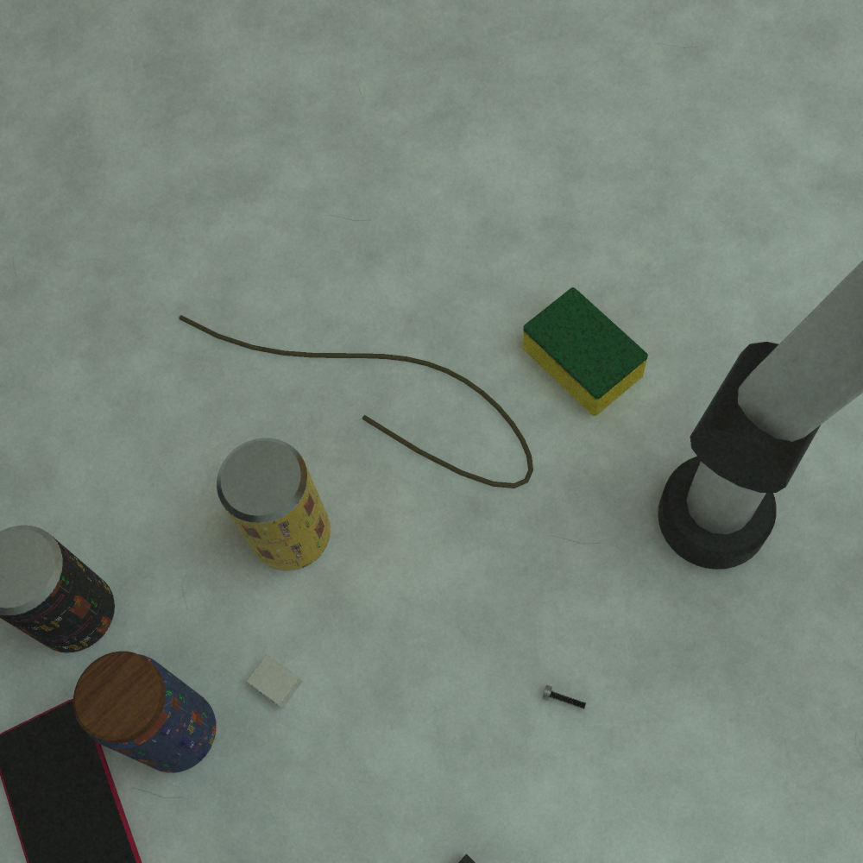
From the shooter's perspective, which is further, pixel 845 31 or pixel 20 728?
pixel 845 31

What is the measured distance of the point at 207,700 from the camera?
2.758 ft

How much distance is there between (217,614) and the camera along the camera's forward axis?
86.8cm

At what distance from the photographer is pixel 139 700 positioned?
0.697 m

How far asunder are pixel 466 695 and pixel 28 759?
33.4 centimetres

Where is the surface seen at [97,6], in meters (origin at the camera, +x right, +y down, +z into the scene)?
(-0.352, -0.449, 1.152)

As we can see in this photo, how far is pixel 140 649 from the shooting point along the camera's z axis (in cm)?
86.1

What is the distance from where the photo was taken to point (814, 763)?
2.604ft

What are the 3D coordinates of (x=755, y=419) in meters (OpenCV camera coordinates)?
(0.197, -0.007, 0.662)

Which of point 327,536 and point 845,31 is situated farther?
point 845,31

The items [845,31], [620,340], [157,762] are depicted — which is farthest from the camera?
[845,31]

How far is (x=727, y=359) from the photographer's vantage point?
934 millimetres

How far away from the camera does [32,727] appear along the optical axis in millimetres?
832

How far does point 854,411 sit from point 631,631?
269 millimetres

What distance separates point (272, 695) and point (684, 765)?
31.0cm

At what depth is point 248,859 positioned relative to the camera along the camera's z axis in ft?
2.594

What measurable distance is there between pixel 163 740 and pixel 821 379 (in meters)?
0.475

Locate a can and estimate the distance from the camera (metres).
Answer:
[274,503], 0.773 metres
